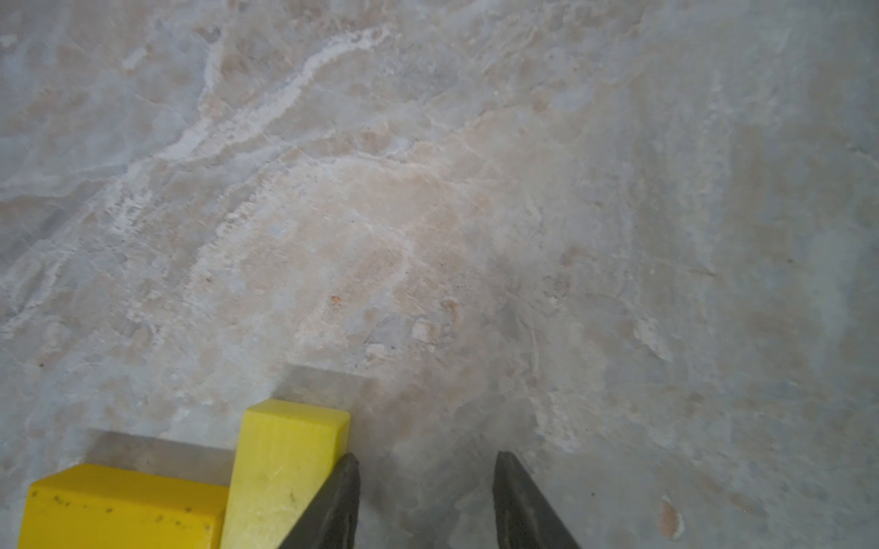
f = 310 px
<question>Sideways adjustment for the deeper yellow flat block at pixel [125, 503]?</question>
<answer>Taken left-right from the claw, the deeper yellow flat block at pixel [125, 503] is located 8.9 centimeters to the left.</answer>
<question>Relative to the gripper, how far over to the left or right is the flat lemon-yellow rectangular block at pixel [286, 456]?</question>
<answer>With respect to the gripper tips, the lateral displacement of the flat lemon-yellow rectangular block at pixel [286, 456] is 4.1 centimeters to the left.</answer>
